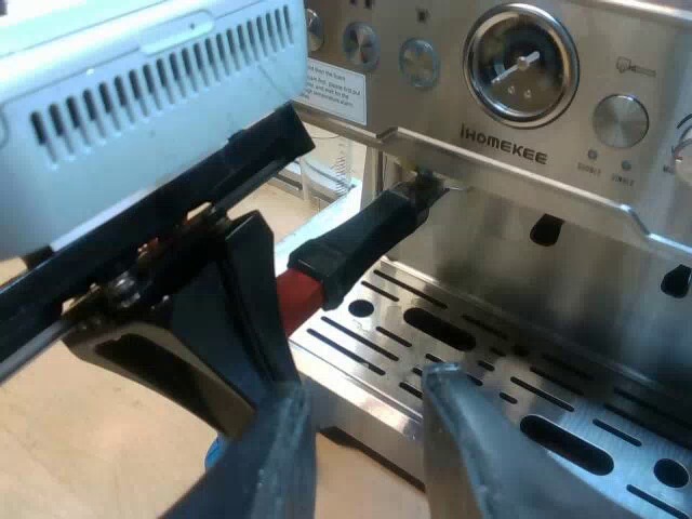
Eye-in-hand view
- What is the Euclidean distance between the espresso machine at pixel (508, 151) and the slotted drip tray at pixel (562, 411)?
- Estimated: 20.2 cm.
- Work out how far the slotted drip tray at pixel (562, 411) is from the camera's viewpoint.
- Close to 40.5 cm.
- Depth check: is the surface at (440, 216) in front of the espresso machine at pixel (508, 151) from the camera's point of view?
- nope
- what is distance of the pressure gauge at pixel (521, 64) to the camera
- It's 24.2 cm away.
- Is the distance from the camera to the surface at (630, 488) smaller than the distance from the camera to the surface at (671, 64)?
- nope
